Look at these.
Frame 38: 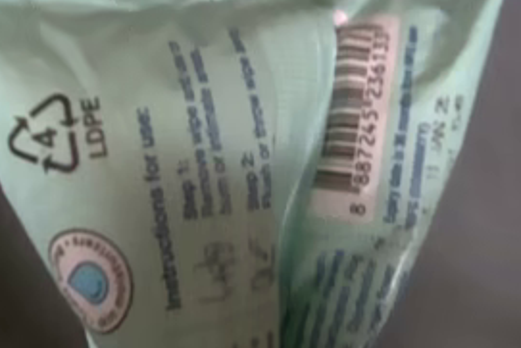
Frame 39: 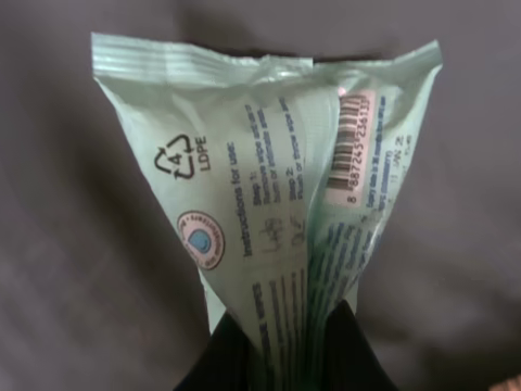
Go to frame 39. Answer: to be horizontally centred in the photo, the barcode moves left.
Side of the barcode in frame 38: right.
